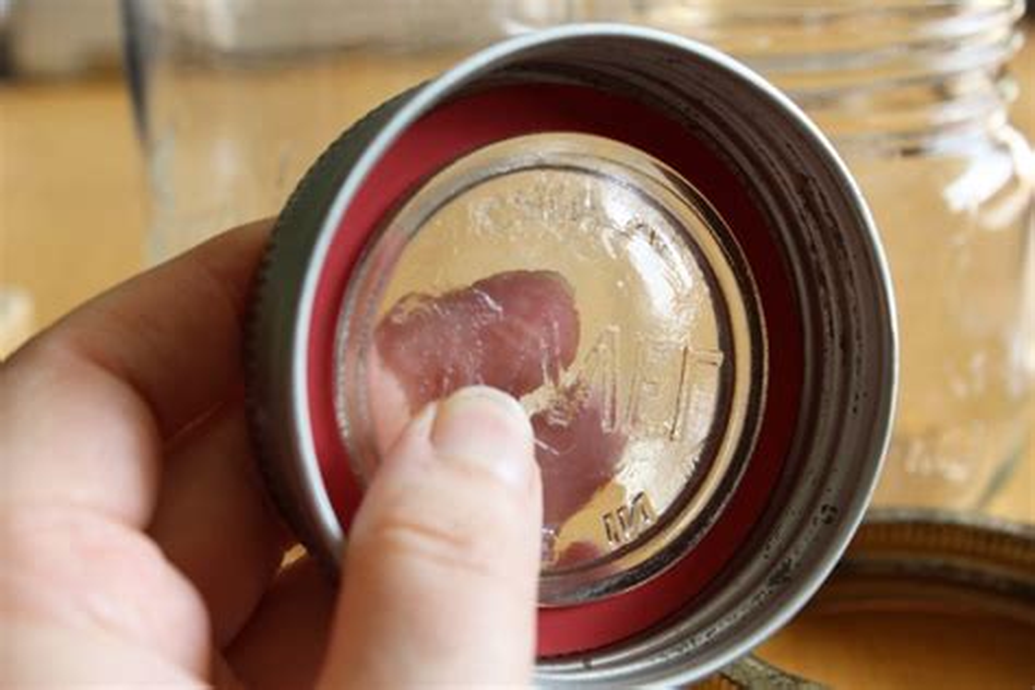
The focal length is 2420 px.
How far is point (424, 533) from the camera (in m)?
0.254
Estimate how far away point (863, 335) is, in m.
0.291
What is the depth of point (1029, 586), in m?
0.347
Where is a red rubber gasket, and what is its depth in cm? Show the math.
Pixel: (715, 188)
Edges: (453, 101), (715, 573)
Span in pixels = sqrt((715 - 453)**2 + (573 - 101)**2) = 540 px
Actual span ~ 6.5 cm
Depth = focal length * actual span / span in pixels = 2420 * 6.5 / 540 = 29.1 cm
